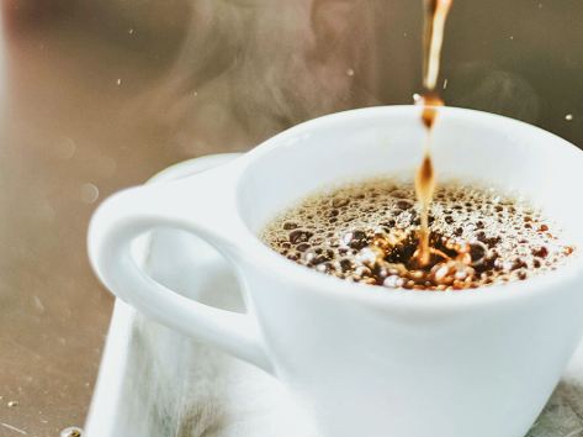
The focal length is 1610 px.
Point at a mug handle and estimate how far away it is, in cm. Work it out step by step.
Position in the image: (194, 217)
Edge pixels: (137, 188), (270, 373)
Apparent size = sqrt((270 - 137)**2 + (373 - 188)**2) = 228 px
Real size ~ 5.1 cm
Depth = focal length * real size / apparent size = 1610 * 5.1 / 228 = 36.0 cm
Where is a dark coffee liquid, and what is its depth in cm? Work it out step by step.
Position in the image: (395, 236)
Edge pixels: (264, 231), (570, 248)
Apparent size = sqrt((570 - 264)**2 + (248 - 231)**2) = 306 px
Real size ~ 7.6 cm
Depth = focal length * real size / apparent size = 1610 * 7.6 / 306 = 40.0 cm
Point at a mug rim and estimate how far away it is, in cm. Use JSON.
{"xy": [414, 298], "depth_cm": 33.7}
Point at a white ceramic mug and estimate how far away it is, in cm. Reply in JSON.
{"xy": [377, 332], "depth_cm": 34.2}
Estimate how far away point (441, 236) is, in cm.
40.2
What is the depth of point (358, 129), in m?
0.41
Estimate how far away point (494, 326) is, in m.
0.34
